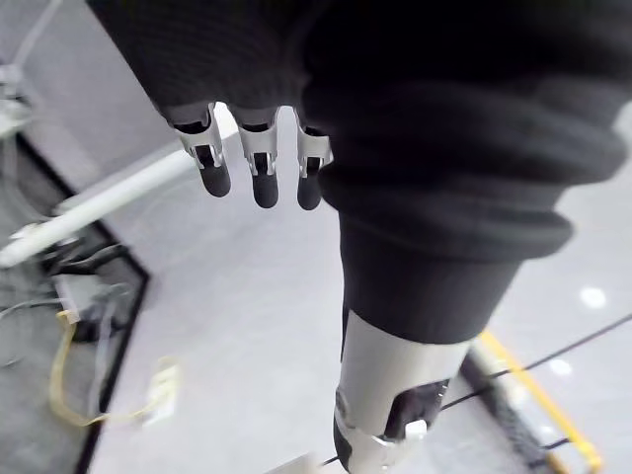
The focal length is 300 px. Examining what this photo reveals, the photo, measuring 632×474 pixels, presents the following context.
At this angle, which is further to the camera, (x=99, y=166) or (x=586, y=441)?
(x=99, y=166)

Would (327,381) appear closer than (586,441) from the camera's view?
No

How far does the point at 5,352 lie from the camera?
716mm

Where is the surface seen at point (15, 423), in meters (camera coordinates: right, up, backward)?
(-0.704, -0.401, -0.663)

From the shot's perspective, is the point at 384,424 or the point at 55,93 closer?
the point at 384,424

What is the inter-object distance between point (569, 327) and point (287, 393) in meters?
0.578

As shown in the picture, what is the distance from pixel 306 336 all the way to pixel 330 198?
0.726m

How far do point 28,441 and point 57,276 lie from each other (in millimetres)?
475

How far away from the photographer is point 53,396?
2.529ft

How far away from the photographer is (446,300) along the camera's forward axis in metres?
0.072

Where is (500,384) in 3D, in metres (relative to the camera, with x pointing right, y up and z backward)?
(0.287, -0.225, -0.490)

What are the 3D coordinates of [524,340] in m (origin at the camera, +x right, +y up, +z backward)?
(0.388, -0.181, -0.581)

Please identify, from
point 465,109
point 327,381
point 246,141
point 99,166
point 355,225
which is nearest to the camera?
point 465,109

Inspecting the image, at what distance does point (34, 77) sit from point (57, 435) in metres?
1.071

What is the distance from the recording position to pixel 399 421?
10.5cm

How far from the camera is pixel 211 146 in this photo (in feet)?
0.495

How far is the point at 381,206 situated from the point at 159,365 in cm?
98.2

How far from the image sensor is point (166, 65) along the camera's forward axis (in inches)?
2.68

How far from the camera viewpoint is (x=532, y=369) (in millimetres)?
539

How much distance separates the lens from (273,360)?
0.733 meters

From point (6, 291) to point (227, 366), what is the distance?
24.82 inches

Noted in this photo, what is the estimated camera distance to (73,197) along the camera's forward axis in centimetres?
106.0

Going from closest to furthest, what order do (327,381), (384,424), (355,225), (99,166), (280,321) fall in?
(355,225)
(384,424)
(327,381)
(280,321)
(99,166)
